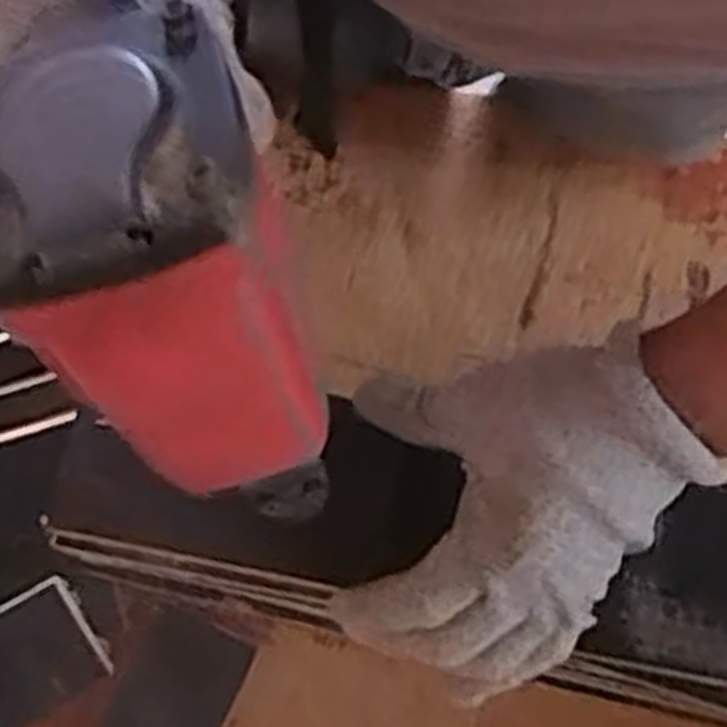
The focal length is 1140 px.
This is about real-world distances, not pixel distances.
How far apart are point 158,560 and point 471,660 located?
5.57 inches

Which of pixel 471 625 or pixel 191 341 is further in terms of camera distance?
pixel 471 625

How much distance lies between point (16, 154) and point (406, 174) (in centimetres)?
45.5

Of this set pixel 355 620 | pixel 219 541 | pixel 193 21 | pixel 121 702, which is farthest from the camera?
pixel 121 702

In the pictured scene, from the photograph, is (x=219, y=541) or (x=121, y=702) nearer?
(x=219, y=541)

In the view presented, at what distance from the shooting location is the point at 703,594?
19.21 inches

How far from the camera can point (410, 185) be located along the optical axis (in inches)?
27.66

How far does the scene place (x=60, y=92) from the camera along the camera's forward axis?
0.912 feet

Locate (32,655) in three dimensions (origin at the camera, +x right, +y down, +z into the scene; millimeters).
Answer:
(-178, 156, 610)

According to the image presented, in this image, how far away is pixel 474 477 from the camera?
0.44m

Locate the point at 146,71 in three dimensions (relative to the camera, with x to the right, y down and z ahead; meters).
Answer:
(-0.053, -0.072, 0.274)

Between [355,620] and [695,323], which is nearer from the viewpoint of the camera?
[695,323]

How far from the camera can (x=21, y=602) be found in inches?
24.09

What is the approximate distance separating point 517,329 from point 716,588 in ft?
0.77

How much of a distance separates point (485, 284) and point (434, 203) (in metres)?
0.06

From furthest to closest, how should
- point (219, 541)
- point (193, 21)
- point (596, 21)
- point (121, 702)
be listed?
point (121, 702), point (219, 541), point (596, 21), point (193, 21)

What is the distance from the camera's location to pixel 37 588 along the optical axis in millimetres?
612

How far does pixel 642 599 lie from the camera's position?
48.9 cm

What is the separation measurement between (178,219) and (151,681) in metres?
0.42

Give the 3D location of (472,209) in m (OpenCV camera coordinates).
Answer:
(0.067, -0.096, 0.704)

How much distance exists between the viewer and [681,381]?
0.41 metres

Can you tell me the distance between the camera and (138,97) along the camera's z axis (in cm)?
27.0

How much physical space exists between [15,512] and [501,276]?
315 millimetres
